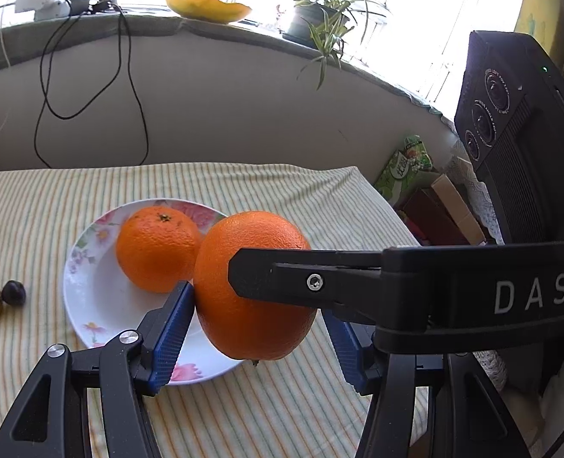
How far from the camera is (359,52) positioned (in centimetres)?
128.1

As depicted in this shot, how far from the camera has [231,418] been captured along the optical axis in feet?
0.516

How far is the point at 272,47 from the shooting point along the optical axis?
433mm

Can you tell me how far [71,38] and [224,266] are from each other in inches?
18.99

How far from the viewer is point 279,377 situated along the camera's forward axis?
19.5 cm

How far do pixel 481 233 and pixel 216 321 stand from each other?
2.738 ft

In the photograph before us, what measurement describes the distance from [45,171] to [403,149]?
3.102ft

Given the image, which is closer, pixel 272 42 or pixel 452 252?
pixel 452 252

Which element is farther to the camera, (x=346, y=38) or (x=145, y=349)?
(x=346, y=38)

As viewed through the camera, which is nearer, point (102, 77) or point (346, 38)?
point (102, 77)

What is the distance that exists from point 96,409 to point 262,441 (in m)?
0.124

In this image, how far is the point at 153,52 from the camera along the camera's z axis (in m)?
0.344

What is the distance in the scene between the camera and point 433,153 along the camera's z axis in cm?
93.8

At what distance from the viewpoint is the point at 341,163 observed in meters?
0.772

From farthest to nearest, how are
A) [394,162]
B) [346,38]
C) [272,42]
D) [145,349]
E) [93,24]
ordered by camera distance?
[394,162], [272,42], [346,38], [93,24], [145,349]

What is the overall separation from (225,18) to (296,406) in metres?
0.587

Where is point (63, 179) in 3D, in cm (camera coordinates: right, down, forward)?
(-27.5, -6.0, 24.4)

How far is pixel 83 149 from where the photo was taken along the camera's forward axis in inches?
15.95

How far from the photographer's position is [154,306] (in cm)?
19.6

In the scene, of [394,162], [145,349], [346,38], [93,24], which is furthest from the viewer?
[394,162]

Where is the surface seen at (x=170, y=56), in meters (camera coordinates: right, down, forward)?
(-0.194, -0.310, 0.366)

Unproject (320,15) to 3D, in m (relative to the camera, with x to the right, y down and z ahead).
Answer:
(0.087, -0.413, 0.387)

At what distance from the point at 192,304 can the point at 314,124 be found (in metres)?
0.604
